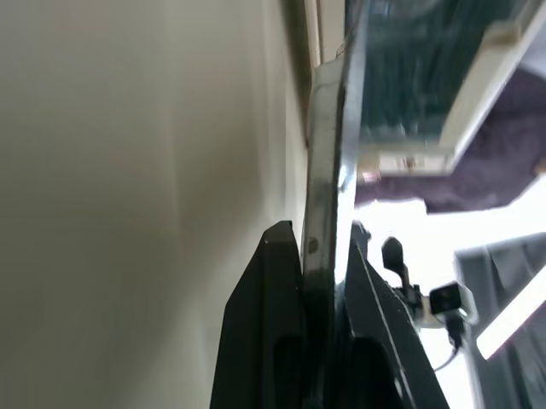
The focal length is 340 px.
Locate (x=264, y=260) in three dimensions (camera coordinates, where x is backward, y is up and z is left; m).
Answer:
(-0.072, -0.012, 0.002)

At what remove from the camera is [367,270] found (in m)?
0.072

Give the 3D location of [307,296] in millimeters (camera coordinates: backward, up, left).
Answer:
(-64, -17, -6)

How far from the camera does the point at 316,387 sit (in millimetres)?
62

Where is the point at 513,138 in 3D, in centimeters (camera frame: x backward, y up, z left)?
(-90.7, 18.5, -65.5)

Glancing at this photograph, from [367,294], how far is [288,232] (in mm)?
25

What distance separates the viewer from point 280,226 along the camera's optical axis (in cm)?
8.6

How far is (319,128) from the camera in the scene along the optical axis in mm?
62

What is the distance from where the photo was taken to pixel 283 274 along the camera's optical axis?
0.068 metres

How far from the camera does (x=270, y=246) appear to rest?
0.076m

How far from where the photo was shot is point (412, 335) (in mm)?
61

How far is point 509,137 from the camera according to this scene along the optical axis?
908 millimetres

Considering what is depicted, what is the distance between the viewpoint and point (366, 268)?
72 millimetres
